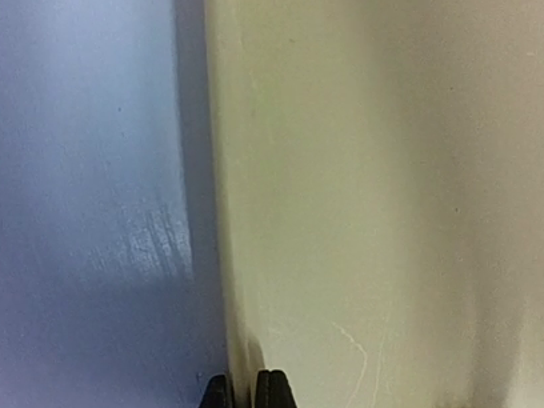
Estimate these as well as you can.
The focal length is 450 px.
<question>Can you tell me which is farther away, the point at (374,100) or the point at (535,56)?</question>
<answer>the point at (535,56)</answer>
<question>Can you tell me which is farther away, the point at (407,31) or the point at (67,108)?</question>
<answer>the point at (407,31)</answer>
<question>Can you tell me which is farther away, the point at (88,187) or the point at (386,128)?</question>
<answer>the point at (386,128)</answer>
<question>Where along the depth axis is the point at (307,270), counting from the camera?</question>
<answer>roughly 4.1 inches</answer>
